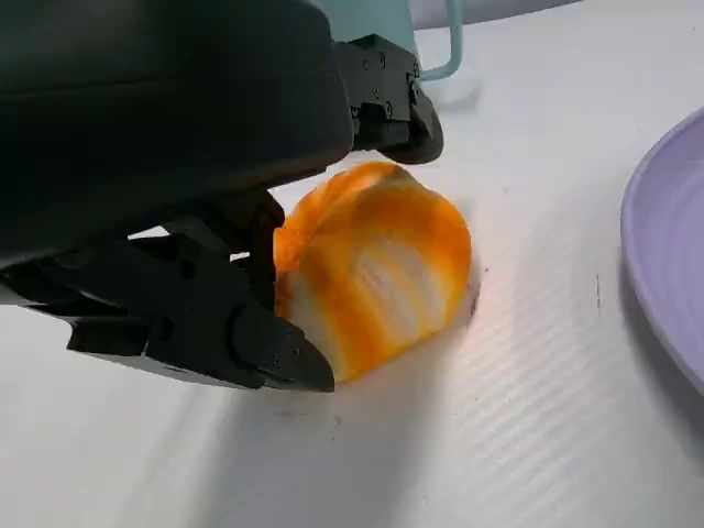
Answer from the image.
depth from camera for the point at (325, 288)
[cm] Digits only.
14.6
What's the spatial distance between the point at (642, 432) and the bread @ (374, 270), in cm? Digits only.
9.2
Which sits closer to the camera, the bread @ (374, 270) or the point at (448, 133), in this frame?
bread @ (374, 270)
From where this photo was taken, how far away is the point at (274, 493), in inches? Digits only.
5.6
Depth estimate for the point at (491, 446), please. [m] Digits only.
0.132
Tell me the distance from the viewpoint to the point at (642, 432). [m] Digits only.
0.121
